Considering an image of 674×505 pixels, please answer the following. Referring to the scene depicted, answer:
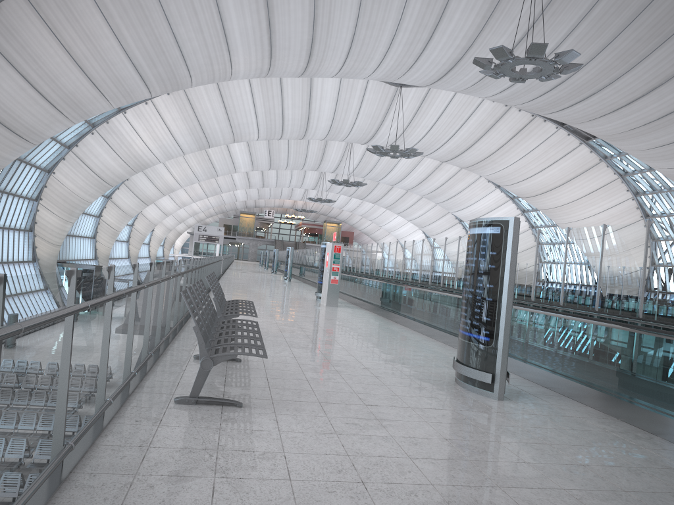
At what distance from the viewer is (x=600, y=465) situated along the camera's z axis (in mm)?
4088

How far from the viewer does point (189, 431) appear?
3952 mm

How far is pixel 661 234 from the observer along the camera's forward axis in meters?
7.57

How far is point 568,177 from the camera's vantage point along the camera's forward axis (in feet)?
156

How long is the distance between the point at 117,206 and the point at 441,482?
62212 mm

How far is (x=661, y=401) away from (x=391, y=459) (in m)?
2.93

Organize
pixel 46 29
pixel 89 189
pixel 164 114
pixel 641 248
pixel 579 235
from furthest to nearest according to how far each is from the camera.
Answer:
pixel 89 189
pixel 164 114
pixel 46 29
pixel 579 235
pixel 641 248

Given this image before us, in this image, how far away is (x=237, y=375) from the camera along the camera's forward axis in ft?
19.5

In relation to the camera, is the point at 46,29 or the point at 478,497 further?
the point at 46,29

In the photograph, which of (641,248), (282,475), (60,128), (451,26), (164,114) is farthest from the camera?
(164,114)

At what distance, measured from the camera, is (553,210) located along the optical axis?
171 feet

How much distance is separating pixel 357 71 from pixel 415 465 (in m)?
30.1

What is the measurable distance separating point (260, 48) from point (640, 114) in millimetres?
20349

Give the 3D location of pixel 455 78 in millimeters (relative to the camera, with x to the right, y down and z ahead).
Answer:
(6491, -9512, 31891)

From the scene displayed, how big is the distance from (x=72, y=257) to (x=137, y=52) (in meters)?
32.6

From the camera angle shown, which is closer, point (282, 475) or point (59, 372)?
point (59, 372)

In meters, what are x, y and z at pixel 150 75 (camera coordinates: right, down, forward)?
(-8.78, -8.35, 27.46)

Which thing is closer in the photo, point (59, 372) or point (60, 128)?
point (59, 372)

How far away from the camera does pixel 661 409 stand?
521cm

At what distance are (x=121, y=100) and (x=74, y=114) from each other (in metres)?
2.39

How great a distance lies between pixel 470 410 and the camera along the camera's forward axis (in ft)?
17.6

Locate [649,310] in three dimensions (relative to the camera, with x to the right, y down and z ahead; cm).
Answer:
(410, 75, 765)

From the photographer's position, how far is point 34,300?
2.60m
